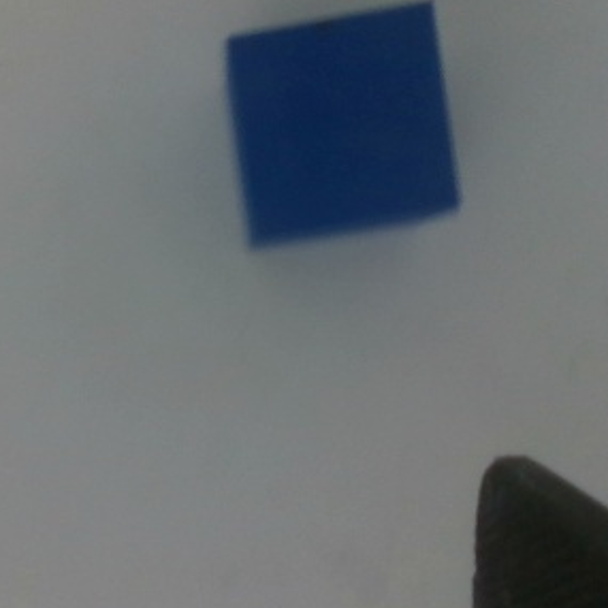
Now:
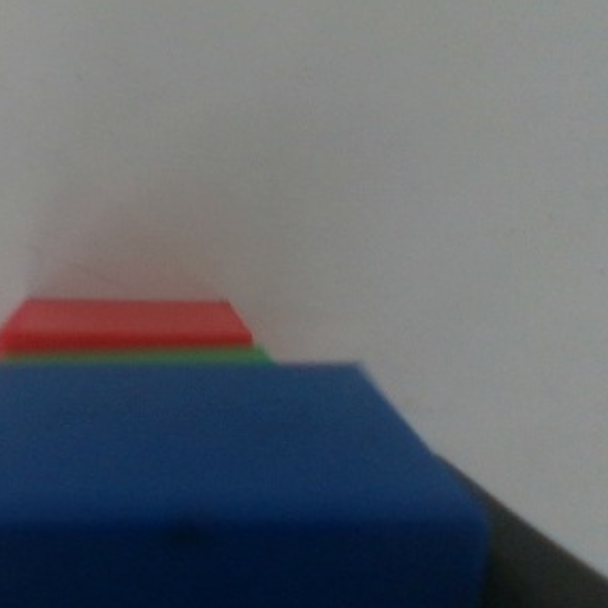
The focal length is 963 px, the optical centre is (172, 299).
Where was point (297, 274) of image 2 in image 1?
out of view
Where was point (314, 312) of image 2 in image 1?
out of view
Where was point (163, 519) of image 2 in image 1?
moved
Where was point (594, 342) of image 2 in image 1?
out of view
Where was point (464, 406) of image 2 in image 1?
out of view
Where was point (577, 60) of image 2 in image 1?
out of view
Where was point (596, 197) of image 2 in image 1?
out of view
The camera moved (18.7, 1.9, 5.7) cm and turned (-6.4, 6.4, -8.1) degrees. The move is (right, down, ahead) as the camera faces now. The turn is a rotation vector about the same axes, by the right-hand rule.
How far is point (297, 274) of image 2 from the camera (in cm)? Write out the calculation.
Match in image 1: out of view, so can't triangulate
Estimated depth ≈ 23.0 cm
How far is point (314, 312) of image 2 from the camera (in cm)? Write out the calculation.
Match in image 1: out of view, so can't triangulate
Estimated depth ≈ 23.1 cm
